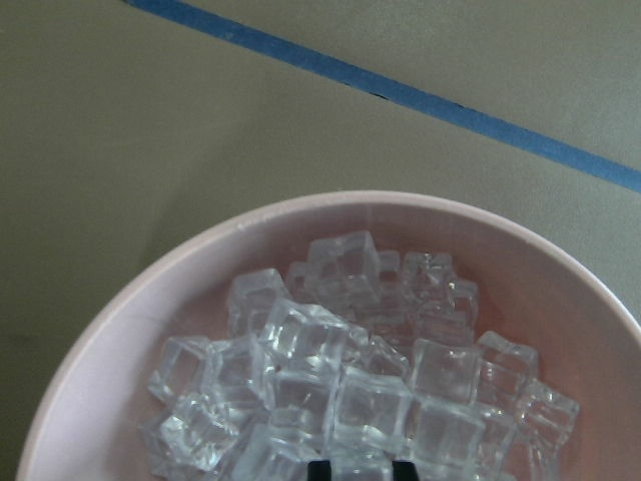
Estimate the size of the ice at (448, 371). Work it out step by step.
Physical size ≈ 2.5 cm
Endpoints: (413, 366), (477, 376)
Size in pixels = √((477 − 413)² + (376 − 366)²) = 65 px
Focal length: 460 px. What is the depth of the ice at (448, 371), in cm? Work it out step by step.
Depth = focal length × physical size / size in pixels = 460 × 2.5 / 65 = 17.7 cm
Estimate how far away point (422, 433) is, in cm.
17.0
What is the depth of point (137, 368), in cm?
17.3
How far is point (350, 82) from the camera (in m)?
0.226
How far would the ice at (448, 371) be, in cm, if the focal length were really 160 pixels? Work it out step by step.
Depth = focal length × physical size / size in pixels = 160 × 2.5 / 65 = 6.2 cm
